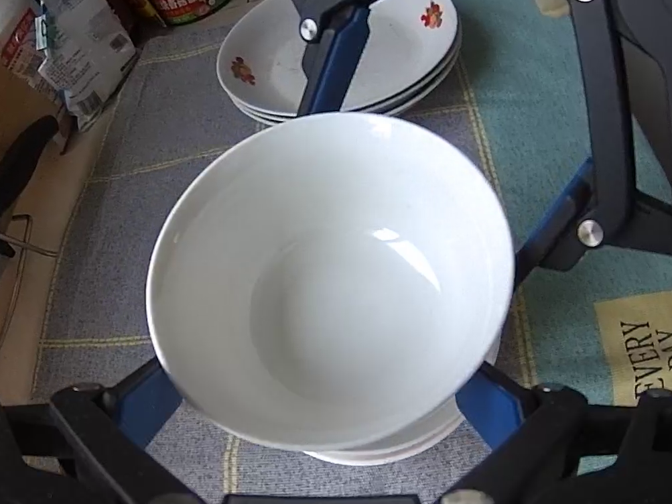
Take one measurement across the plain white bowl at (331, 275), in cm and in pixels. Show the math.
Actual span ≈ 10.2 cm
Edges: (179, 388), (480, 173)
Span in the image = √((480 − 179)² + (388 − 173)²) = 370 px
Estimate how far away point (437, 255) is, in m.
0.160
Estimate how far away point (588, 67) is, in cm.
10.5
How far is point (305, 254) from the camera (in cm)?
17.2
